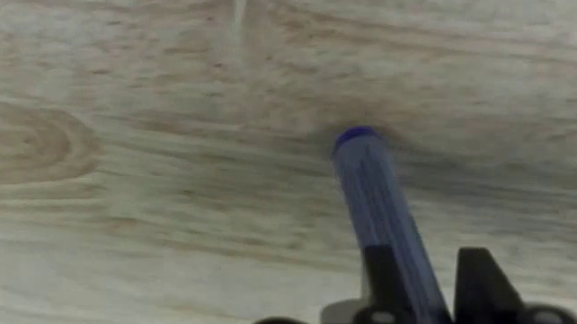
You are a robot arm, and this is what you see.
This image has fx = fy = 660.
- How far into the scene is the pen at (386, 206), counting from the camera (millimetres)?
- The depth of the pen at (386, 206) is 196 millimetres.
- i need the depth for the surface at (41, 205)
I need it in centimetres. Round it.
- From the viewpoint of this photo, the surface at (41, 205) is 27 centimetres away.
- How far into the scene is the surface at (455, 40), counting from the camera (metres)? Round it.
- The estimated depth of the surface at (455, 40) from the camera is 0.21 metres.
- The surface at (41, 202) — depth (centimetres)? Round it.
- The distance from the camera to the surface at (41, 202) is 27 centimetres.
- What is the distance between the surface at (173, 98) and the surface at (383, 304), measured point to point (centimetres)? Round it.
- Measured in 3D, the distance from the surface at (173, 98) to the surface at (383, 304) is 13 centimetres.
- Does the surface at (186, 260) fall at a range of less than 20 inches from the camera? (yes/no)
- Yes.
